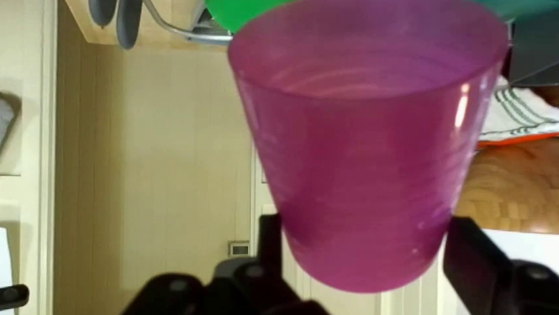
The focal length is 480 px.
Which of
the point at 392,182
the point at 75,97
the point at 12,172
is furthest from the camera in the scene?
the point at 75,97

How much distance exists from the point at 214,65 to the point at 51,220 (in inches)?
56.19

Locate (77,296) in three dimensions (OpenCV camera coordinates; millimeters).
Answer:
(-1143, 788, 2675)

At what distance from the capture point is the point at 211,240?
288.8 centimetres

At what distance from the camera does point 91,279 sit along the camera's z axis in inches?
106.61

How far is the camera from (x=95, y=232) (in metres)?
2.735

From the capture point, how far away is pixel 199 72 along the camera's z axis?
2963 millimetres

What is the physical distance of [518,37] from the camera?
1.373ft

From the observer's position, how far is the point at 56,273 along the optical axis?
2040mm

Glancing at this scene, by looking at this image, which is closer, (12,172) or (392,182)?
(392,182)

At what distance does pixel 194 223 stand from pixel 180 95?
767 millimetres

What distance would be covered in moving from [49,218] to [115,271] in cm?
90.2

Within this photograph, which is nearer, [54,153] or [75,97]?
[54,153]

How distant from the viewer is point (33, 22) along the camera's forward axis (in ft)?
6.464

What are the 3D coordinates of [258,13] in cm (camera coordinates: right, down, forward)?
(-1.6, -10.8, 37.2)

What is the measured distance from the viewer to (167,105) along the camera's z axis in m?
2.894

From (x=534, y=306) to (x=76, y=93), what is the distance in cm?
289.0
